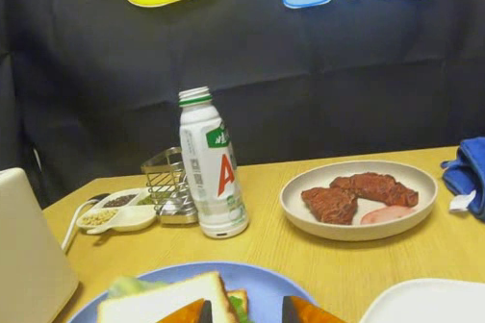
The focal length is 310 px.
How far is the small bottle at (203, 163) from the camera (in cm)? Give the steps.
Real span ≈ 5.9 cm
Opposite edges: (185, 168), (234, 157)
Span in the image = √((234 − 185)² + (168 − 157)²) = 50 px
Depth = focal length × real span ÷ span in the image = 310 × 5.9 ÷ 50 = 36.6 cm
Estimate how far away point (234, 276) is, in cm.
25.4
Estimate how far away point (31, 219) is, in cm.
24.0
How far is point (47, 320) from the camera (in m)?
0.215
